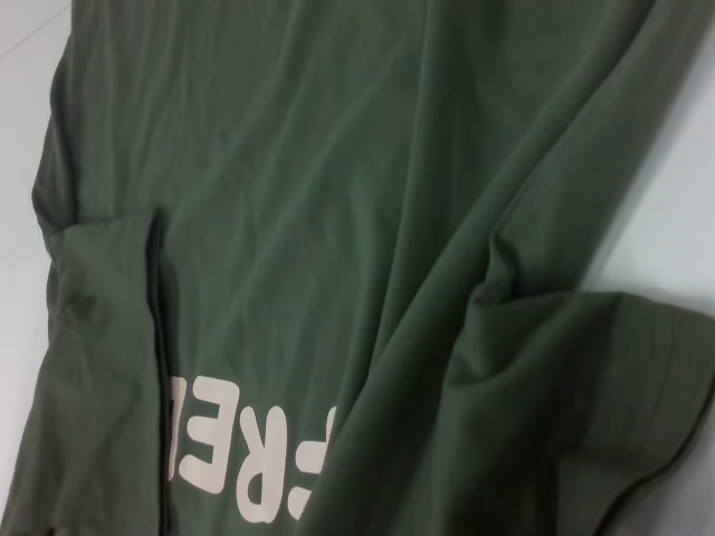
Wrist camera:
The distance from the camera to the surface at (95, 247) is 40.9cm.
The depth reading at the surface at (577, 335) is 20.4cm.
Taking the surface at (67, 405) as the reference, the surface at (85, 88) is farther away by 7.2cm.
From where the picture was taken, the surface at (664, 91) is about 20.4cm away.
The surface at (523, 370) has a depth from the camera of 20.4cm.
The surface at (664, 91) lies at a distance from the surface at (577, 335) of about 7.8cm.
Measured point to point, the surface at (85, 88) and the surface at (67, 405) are 21.9cm apart.
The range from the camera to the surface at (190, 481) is 32.5cm.
